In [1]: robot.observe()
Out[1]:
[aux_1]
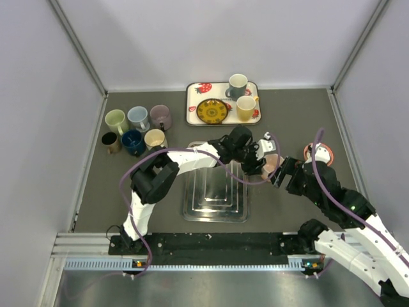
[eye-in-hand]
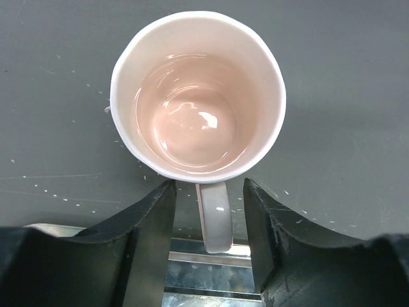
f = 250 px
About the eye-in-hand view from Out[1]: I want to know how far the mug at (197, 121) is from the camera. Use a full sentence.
Relative to the camera, the mug at (197, 121) sits at a depth of 19.8 centimeters.

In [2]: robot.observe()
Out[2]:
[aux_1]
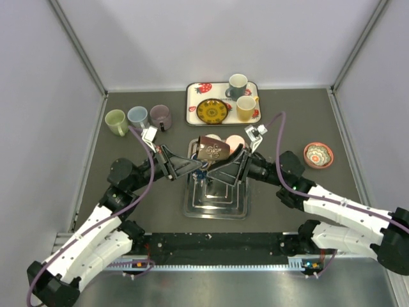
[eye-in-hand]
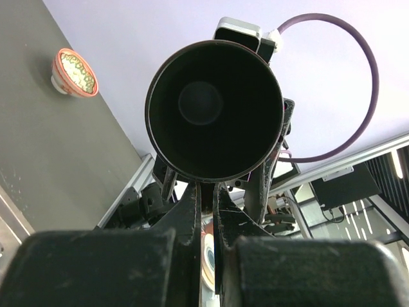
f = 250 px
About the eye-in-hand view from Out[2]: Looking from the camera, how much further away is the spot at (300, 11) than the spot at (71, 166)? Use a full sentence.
The spot at (300, 11) is more remote from the camera than the spot at (71, 166) by 15.2 centimeters.

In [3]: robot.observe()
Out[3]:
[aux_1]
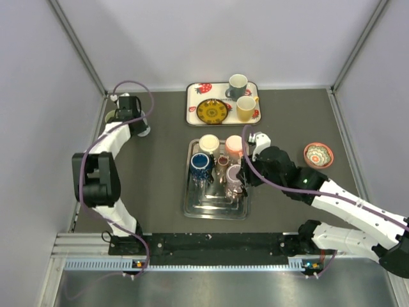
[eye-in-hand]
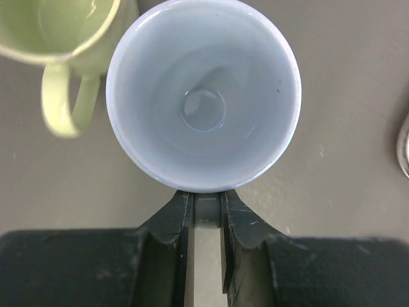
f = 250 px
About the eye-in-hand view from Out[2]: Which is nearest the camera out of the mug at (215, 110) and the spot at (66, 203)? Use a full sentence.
Between the mug at (215, 110) and the spot at (66, 203), the one that comes first in depth is the mug at (215, 110).

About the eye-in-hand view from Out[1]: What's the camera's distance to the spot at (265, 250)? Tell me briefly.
The spot at (265, 250) sits 8.8 centimeters from the camera.

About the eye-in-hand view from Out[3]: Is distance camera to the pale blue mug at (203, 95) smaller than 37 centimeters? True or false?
true

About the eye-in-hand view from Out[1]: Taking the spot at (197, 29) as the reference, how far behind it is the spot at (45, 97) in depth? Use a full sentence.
The additional distance from the camera to the spot at (45, 97), beyond the spot at (197, 29), is 7.1 centimeters.

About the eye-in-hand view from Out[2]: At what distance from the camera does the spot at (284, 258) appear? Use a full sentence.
From where the picture was taken, the spot at (284, 258) is about 3.1 centimeters away.

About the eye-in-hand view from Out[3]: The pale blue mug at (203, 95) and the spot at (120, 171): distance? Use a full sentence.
The spot at (120, 171) lies at a distance from the pale blue mug at (203, 95) of about 10.5 centimeters.

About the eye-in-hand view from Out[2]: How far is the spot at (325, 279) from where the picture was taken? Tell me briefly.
The camera depth at the spot at (325, 279) is 3.0 centimeters.

